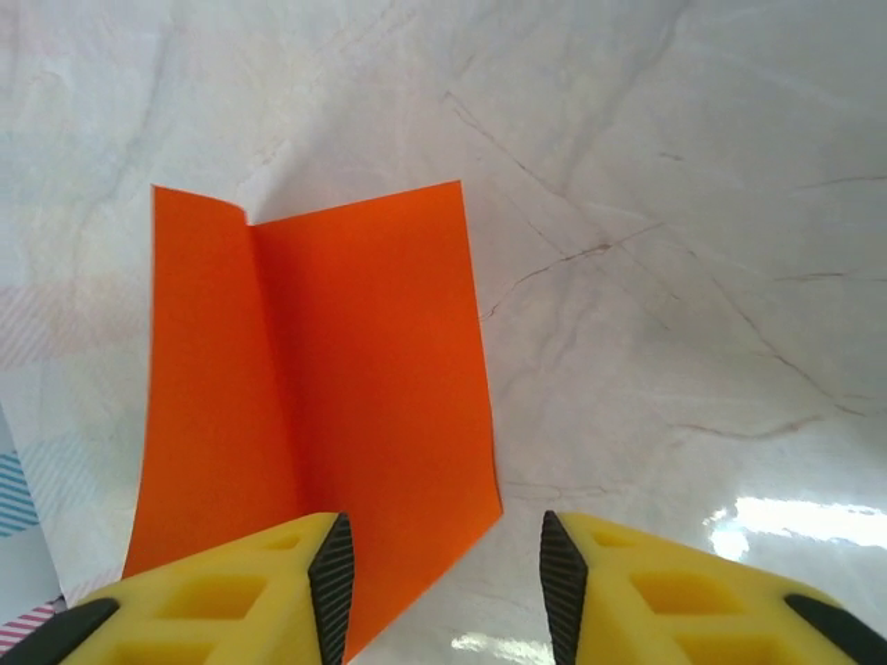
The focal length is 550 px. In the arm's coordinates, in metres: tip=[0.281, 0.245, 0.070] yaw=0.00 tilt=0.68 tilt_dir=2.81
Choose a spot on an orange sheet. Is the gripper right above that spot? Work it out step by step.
Orange sheet: at (319, 380)
Where the gripper would land: (589, 422)
Error right in the image ~ -0.097 m
Error up in the image ~ -0.006 m, ignoring height (the point only appears above the landing spot because of the viewpoint)
Image right, in the arm's axes = (cos(yaw), sin(yaw)) = (cos(0.00), sin(0.00)) = (1.000, 0.000)
Image up, in the arm's axes = (-sin(yaw), cos(yaw)) = (0.000, 1.000)
Move = error right * image right + error up * image up = -0.097 * (1.000, 0.000) + (-0.006) * (0.000, 1.000) = (-0.097, -0.006) m
New position = tip + move = (0.281, 0.245) + (-0.097, -0.006) = (0.184, 0.239) m
Distance to move = sqrt((-0.097)**2 + (-0.006)**2) = 0.097 m
Lined up (within 0.02 m)? 0.097 >= 0.02, so no
